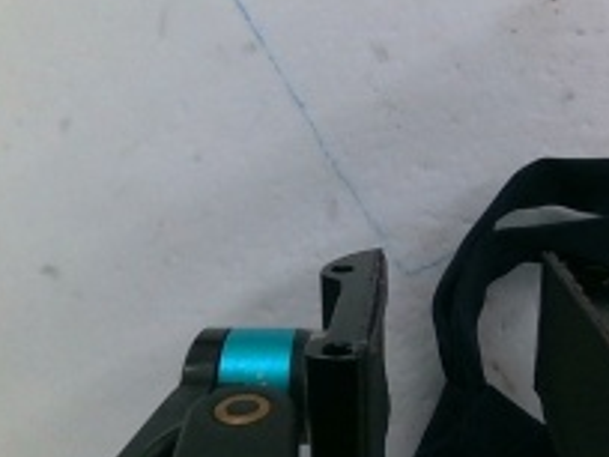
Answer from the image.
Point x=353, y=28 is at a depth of 13.4 cm.
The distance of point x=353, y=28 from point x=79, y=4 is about 6.0 cm.
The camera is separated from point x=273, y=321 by 12.4 cm.
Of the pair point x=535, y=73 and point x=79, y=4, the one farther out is point x=79, y=4.
